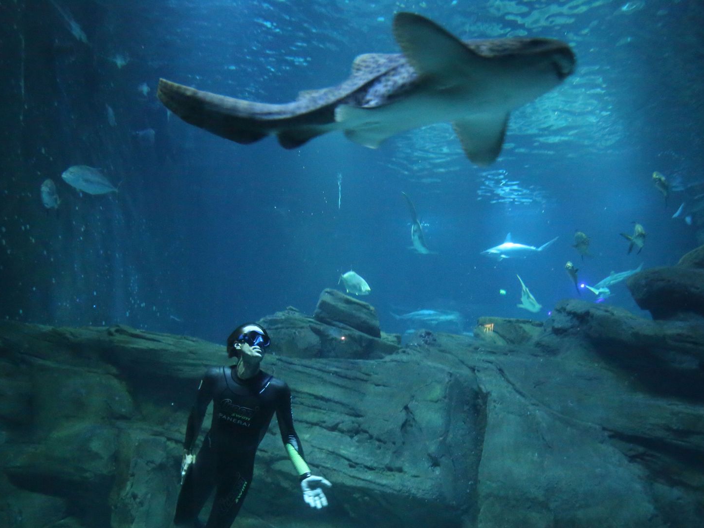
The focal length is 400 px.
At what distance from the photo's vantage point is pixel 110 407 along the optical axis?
6376 millimetres

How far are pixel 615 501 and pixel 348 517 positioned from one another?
3.43 meters

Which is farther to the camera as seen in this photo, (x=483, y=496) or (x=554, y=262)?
(x=554, y=262)

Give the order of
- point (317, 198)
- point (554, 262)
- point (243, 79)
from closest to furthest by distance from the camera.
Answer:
1. point (243, 79)
2. point (317, 198)
3. point (554, 262)

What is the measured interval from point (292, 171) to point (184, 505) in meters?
23.7

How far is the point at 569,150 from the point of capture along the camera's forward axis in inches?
896

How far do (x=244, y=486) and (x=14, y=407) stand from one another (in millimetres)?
4784

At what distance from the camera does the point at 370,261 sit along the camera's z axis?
47970 mm

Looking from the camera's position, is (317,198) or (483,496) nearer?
(483,496)

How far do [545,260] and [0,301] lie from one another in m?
78.3

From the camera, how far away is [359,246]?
4296 centimetres

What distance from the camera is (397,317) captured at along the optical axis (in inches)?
1260

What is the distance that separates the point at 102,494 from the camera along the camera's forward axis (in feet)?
19.2

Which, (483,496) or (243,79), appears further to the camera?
(243,79)

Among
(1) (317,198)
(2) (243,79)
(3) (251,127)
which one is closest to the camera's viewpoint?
(3) (251,127)

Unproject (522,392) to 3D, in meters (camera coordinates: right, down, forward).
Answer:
(2.84, 2.13, 6.56)

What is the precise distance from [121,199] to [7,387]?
1162 cm

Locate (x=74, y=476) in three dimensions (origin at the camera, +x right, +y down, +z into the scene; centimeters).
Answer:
(-390, 300, 566)

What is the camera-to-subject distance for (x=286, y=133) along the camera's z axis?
2.49m

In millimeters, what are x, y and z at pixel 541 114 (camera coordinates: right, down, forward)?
(8819, -6952, 18311)

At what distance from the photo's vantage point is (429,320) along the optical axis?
31761mm

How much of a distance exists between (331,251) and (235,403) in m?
33.1

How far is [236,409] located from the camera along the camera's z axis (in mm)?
3472
